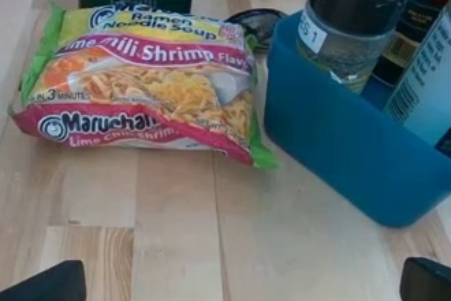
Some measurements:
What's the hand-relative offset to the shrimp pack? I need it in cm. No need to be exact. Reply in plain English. It needs 5cm to the left, 3cm up and 15cm forward.
